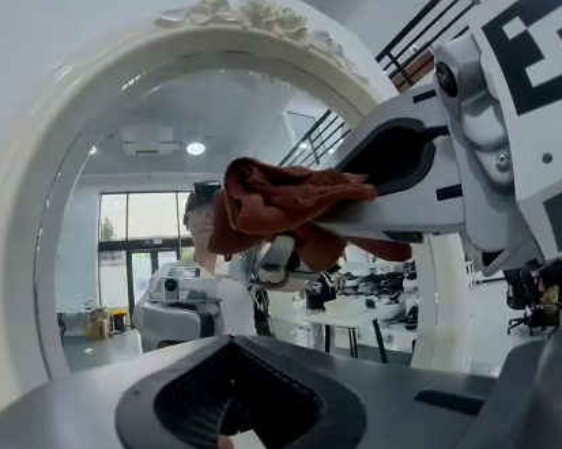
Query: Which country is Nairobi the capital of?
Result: Kenya
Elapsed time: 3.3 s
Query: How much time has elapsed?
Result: 3.3 s
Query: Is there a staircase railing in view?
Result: Yes, at the upper right.
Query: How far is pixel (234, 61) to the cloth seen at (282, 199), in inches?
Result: 9.6 in.
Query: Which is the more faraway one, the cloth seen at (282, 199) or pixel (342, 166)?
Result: Pixel (342, 166).
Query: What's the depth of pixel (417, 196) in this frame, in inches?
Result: 4.1 in.
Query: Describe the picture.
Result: A gripper holds a reddish-brown cloth in front of a round mirror with an ornate white frame, which reflects a person and a bright room with tables.
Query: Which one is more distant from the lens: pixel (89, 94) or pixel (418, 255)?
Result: Pixel (418, 255).
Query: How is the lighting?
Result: The scene is brightly lit, with daylight from the windows and a ceiling light.
